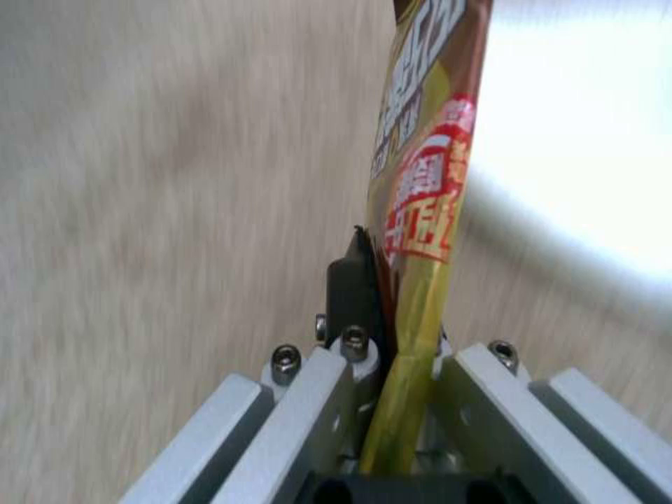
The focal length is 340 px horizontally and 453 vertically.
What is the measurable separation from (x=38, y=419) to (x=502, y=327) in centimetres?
22.6

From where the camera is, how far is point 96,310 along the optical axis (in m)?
0.183

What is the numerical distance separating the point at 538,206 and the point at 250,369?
0.506ft

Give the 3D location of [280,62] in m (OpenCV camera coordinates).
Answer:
(-0.043, -0.106, 0.253)

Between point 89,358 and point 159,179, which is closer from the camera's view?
point 89,358

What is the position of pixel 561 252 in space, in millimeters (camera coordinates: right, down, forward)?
(109, 0, 164)

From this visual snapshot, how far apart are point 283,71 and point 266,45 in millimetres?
27

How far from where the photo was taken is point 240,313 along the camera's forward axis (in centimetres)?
17.9

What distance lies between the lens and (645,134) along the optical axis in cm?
16.9

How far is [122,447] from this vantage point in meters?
0.156

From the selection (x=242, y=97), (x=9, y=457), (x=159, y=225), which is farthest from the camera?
(x=242, y=97)

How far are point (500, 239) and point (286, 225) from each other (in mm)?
115

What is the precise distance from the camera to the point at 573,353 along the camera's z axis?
0.159 meters

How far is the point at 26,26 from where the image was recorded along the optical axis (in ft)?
0.918

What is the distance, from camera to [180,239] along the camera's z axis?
7.82 inches

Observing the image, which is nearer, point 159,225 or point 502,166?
point 502,166

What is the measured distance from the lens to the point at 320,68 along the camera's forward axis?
9.83 inches

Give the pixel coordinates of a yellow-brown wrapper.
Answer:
(421, 211)
